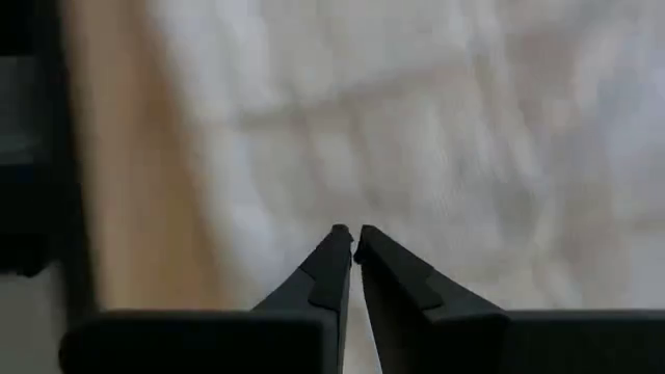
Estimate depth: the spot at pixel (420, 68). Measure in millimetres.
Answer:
131 mm.
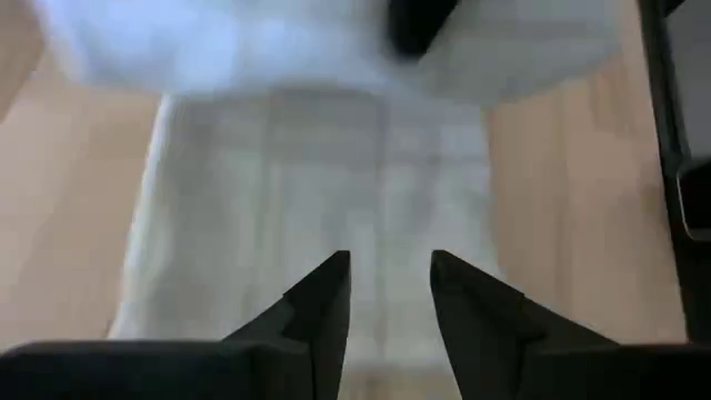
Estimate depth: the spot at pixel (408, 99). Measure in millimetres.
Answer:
227 mm.
